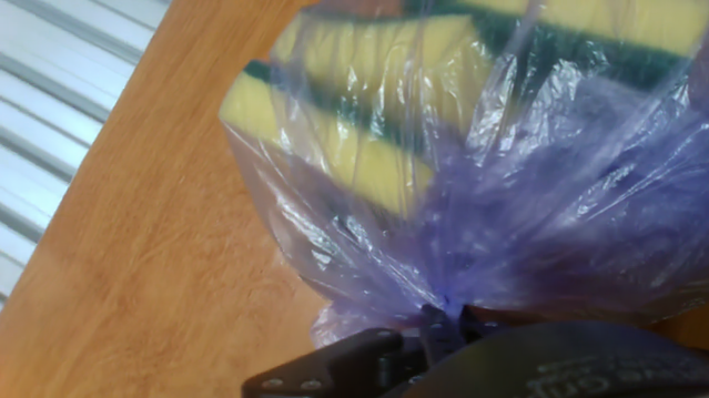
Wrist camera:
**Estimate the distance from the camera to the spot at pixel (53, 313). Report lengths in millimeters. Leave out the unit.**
322

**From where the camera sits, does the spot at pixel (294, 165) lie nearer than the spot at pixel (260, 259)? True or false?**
true

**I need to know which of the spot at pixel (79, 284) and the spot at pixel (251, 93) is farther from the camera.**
spot at pixel (79, 284)

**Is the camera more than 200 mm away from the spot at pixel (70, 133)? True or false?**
true

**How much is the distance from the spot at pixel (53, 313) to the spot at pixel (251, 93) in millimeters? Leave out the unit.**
224

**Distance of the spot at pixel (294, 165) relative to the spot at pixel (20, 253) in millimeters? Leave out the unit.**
243

